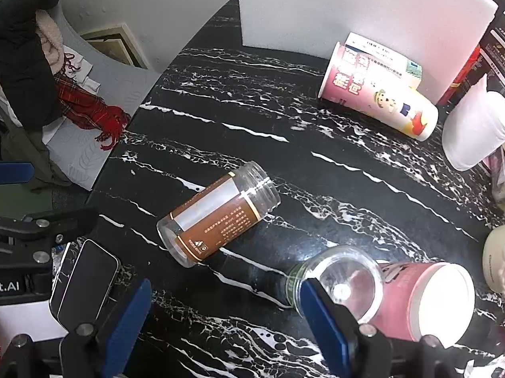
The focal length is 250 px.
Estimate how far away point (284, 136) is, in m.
0.311
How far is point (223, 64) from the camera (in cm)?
36.8
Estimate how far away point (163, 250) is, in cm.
29.8
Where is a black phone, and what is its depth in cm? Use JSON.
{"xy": [74, 304], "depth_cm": 29.4}
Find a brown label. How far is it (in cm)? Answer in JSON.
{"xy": [236, 215], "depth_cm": 23.6}
